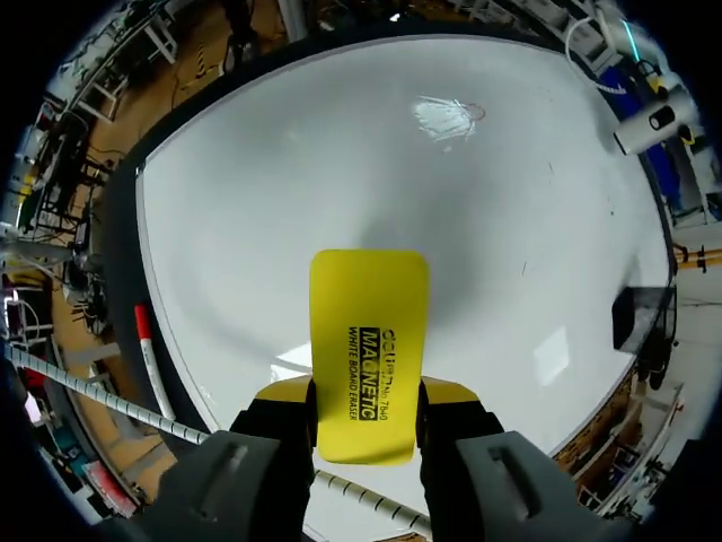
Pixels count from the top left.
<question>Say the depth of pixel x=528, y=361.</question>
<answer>17.9 centimetres</answer>
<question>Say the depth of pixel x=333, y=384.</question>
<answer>9.6 centimetres</answer>
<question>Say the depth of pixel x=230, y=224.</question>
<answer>17.8 centimetres</answer>
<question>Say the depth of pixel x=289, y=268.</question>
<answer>17.8 centimetres</answer>
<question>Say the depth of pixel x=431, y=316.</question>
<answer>17.9 centimetres</answer>
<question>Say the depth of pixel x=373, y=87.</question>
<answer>18.5 centimetres</answer>
